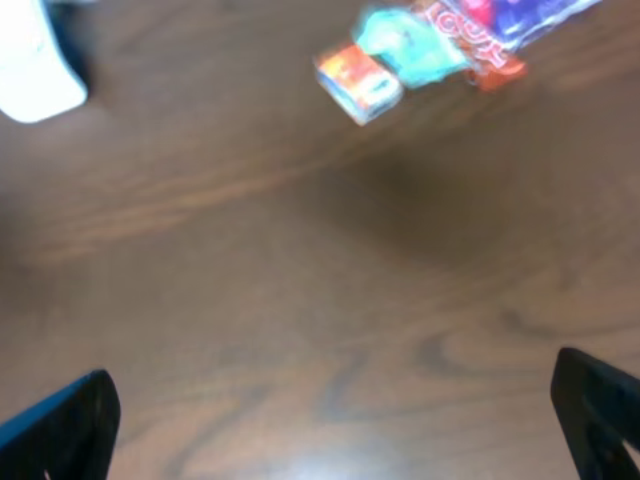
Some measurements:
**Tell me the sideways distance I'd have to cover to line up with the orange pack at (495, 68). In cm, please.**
right by 16.1

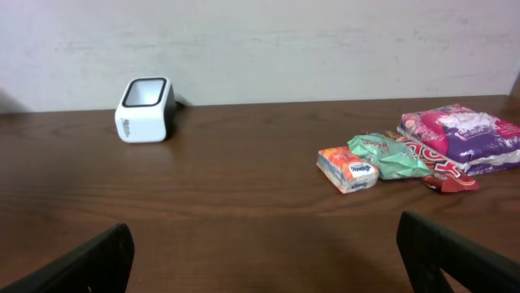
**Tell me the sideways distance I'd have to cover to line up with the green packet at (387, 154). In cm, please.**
right by 17.1

